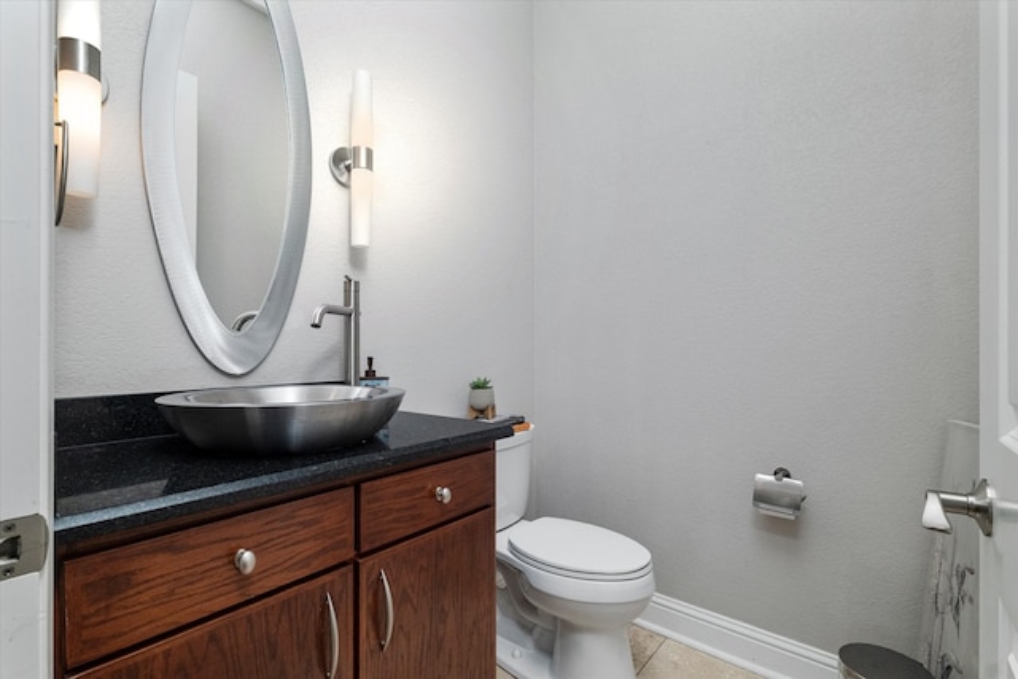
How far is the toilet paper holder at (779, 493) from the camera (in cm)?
156.5
